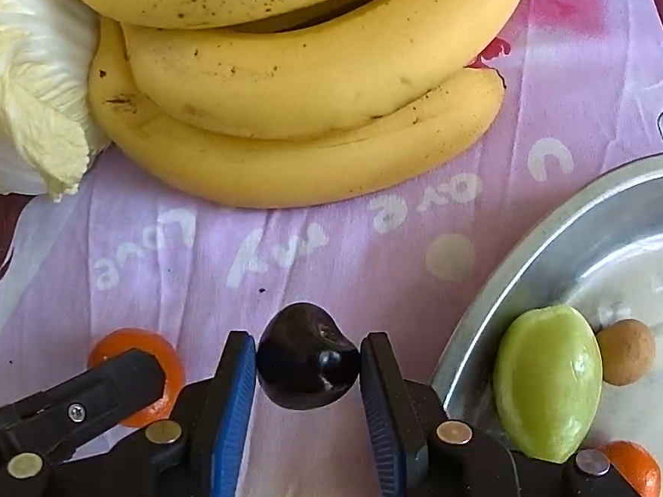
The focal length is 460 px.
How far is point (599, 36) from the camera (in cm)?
18.1
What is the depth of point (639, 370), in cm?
12.6
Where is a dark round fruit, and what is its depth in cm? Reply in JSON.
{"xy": [308, 363], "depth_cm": 11.1}
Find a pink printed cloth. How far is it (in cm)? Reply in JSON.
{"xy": [652, 32], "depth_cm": 17.3}
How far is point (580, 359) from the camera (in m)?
0.12
